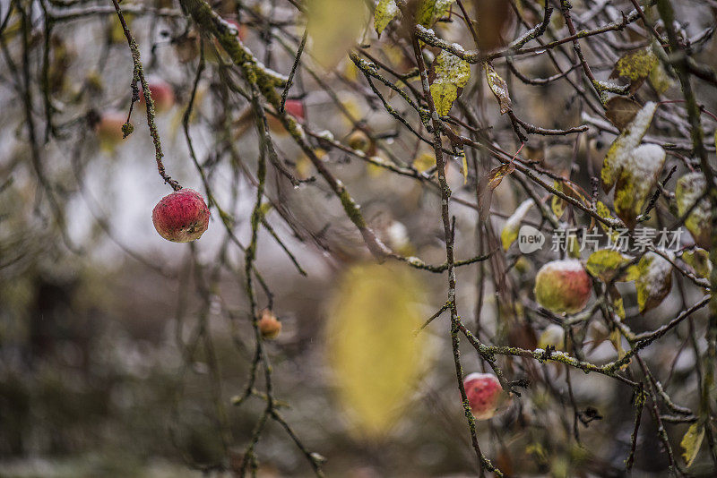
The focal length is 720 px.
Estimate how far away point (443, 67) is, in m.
0.53
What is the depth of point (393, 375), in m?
0.37
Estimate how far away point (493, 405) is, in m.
0.69
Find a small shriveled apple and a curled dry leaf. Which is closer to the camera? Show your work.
Small shriveled apple: at (181, 216), depth ≈ 56.7 cm
Curled dry leaf: at (626, 146), depth ≈ 46.5 cm
Depths: 46.5 < 56.7
Closer: curled dry leaf
